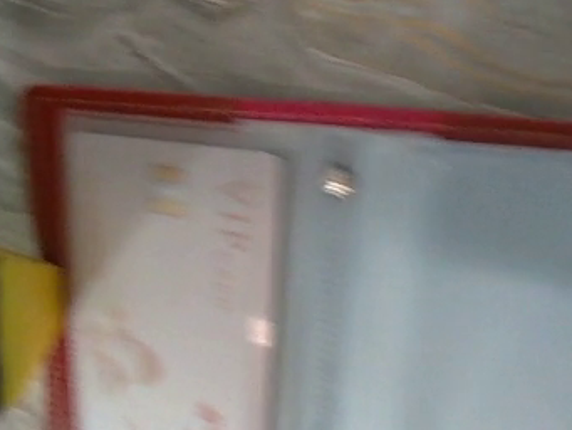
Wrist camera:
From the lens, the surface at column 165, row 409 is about 168 mm away.
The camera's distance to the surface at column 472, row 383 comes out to 139 mm.
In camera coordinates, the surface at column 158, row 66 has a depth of 152 mm.
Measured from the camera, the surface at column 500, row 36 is 129 mm away.
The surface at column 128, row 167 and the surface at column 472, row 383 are 93 mm apart.
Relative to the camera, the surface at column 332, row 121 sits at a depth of 140 mm.
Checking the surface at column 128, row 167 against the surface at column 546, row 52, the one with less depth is the surface at column 546, row 52.
